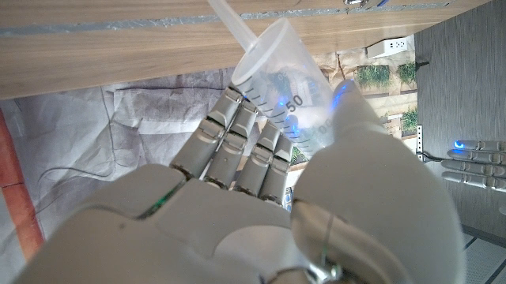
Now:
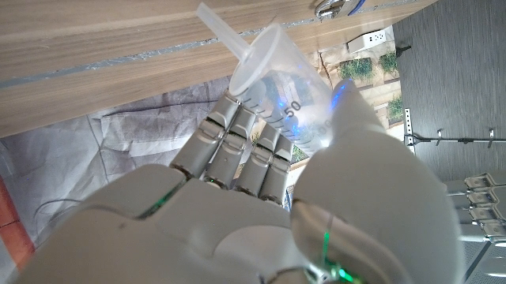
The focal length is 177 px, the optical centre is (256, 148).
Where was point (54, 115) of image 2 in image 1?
[70, 80]
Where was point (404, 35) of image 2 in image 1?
[423, 50]
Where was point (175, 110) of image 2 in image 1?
[188, 93]
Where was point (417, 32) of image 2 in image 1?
[437, 49]
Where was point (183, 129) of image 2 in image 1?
[194, 113]
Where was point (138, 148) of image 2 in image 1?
[147, 126]
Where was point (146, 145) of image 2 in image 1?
[156, 124]
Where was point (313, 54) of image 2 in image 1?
[331, 54]
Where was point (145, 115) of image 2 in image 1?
[158, 94]
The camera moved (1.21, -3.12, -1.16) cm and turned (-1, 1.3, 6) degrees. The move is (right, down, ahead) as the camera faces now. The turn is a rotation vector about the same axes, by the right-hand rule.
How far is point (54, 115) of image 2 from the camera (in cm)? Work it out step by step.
Match in image 1: (70, 80)
Lens distortion: small, but non-square pixels can throw off triangulation
Depth by eye ≈ 36.2 cm
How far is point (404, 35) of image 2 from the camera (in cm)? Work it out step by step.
Match in image 1: (423, 50)
Lens distortion: small, but non-square pixels can throw off triangulation
Depth by eye ≈ 153.3 cm
